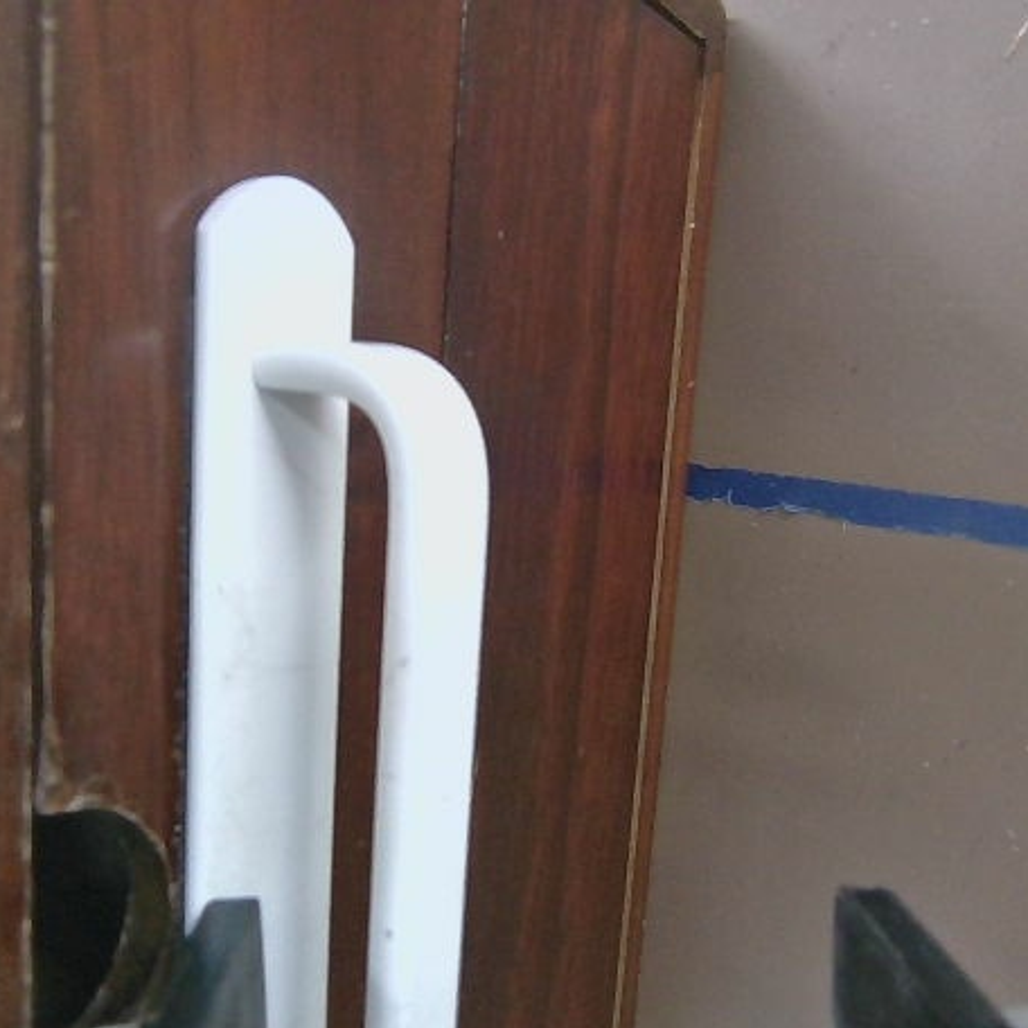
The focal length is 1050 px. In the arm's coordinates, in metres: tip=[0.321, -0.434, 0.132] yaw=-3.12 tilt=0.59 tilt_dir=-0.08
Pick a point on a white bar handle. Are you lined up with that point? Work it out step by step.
White bar handle: at (282, 366)
Spot straight below the gripper: (542, 921)
Offset right in the image: about -0.018 m
Offset up in the image: about 0.083 m
Image right, in the arm's axes = (cos(yaw), sin(yaw)) = (cos(-3.12), sin(-3.12)) = (-1.000, -0.022)
Image up, in the arm's axes = (-sin(yaw), cos(yaw)) = (0.022, -1.000)
Move = offset right * image right + offset up * image up = -0.018 * (-1.000, -0.022) + 0.083 * (0.022, -1.000) = (0.020, -0.083) m
Target = tip + move = (0.321, -0.434) + (0.020, -0.083) = (0.341, -0.517) m
Distance to move = sqrt(0.020^2 + (-0.083)^2) = 0.085 m
Lined up (within 0.02 m)? 0.085 >= 0.02, so no
